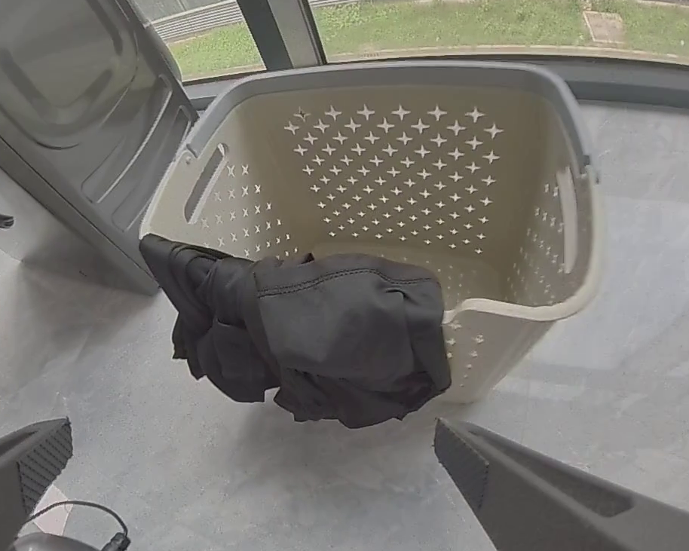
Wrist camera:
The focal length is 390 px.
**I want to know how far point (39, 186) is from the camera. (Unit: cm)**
Somewhere near 42.6 cm.

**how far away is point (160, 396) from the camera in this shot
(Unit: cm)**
I'd say 62.4 cm.

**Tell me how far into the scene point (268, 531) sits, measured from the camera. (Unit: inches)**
Approximately 19.8 in.

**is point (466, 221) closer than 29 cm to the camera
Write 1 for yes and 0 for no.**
0

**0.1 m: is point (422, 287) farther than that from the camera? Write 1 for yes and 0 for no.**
1

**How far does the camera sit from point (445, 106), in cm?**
It's 39.6 cm away.

